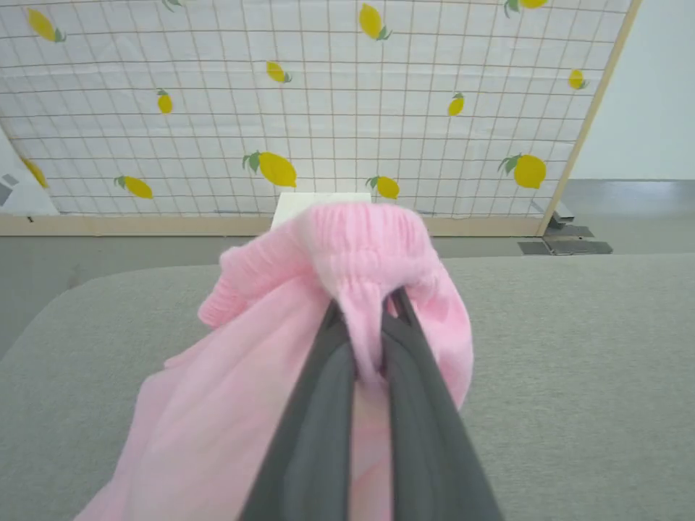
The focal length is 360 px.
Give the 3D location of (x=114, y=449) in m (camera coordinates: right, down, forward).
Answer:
(-0.156, 0.127, 0.238)

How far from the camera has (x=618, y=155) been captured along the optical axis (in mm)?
966

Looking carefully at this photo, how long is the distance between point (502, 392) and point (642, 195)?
120.6 cm

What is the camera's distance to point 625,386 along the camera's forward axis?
0.254 m

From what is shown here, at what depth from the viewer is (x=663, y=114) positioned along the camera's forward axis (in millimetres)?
884

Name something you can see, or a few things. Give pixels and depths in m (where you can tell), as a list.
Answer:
- lemon-print grid screen [302, 108]: 0.704 m
- garment [243, 404]

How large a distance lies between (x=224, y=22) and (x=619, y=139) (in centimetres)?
103.1

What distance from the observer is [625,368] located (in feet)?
0.872

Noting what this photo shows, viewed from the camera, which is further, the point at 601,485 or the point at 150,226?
the point at 150,226

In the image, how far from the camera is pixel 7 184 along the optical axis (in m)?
0.824

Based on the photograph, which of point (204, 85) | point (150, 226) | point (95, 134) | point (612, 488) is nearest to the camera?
point (612, 488)

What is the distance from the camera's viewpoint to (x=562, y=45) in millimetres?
616

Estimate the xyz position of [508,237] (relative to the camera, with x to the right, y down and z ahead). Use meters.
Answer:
(0.434, -0.063, 0.941)

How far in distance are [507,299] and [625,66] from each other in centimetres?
87.4

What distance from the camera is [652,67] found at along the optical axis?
2.632 feet

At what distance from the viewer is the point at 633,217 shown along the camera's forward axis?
39.91 inches

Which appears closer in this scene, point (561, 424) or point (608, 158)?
point (561, 424)

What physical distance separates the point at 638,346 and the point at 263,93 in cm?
69.7
